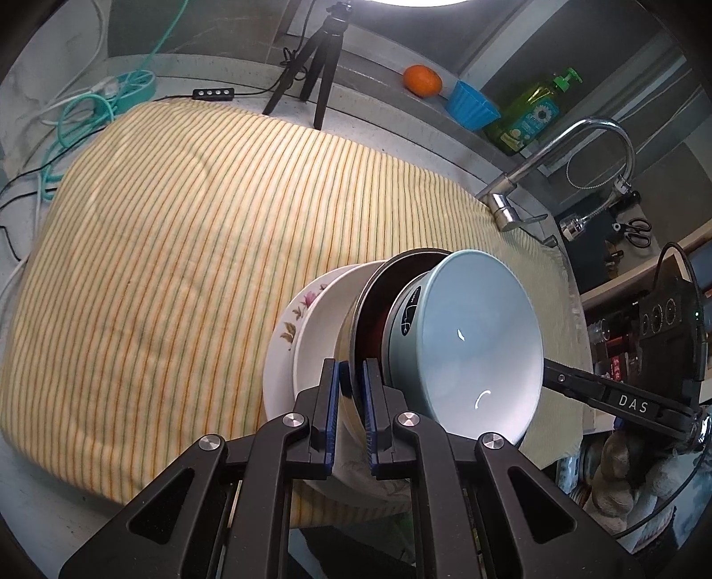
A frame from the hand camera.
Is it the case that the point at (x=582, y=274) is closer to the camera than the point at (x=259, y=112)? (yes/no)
No

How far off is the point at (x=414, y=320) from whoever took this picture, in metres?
About 0.109 m

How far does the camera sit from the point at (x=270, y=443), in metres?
About 0.066 m

